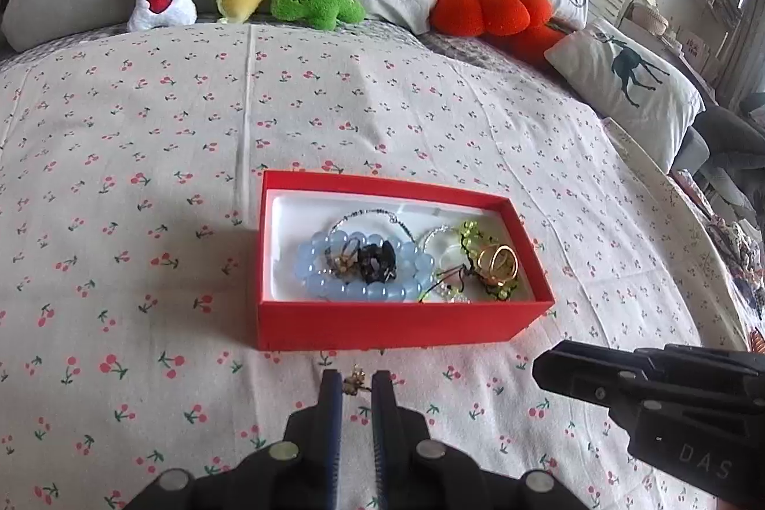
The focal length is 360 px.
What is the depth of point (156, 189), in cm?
23.1
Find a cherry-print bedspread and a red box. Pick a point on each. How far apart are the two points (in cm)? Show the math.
Cherry-print bedspread: at (81, 201), depth ~ 21.1 cm
Red box: at (316, 324), depth ~ 17.9 cm
Offset across the image ~ 21.2 cm
Depth offset = 21.1 - 17.9 = 3.2 cm
Distance = sqrt(offset across the image**2 + depth offset**2) = sqrt(21.2**2 + 3.2**2) = 21.4 cm
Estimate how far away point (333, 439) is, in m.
0.079
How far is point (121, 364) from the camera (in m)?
0.164
